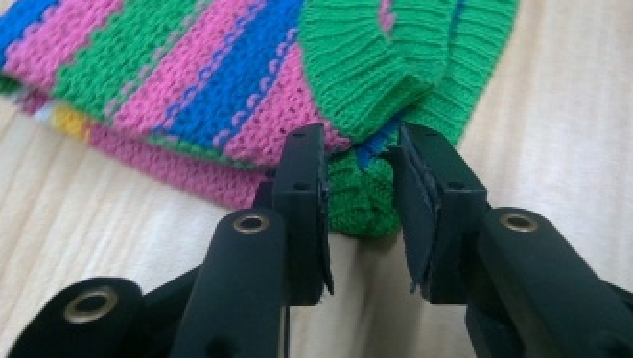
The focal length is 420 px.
- The cuff near (x=361, y=200) is how far from the spot at (x=146, y=303)? Answer in metres.
= 0.050
- For my depth test, please say which of the spot at (x=158, y=56) and the cuff near (x=361, y=200) is the farther object.
= spot at (x=158, y=56)
- Based on this photo, what's the distance between the spot at (x=612, y=270) and the spot at (x=133, y=209)? Answer in metres.
= 0.127
